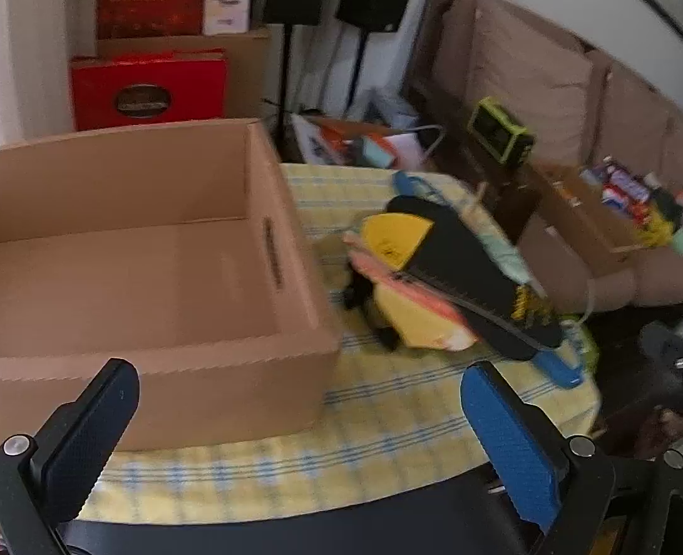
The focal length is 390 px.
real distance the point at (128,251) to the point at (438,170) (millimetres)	787
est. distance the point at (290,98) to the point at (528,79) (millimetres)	767
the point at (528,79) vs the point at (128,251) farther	point at (528,79)
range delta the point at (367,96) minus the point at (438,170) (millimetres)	313
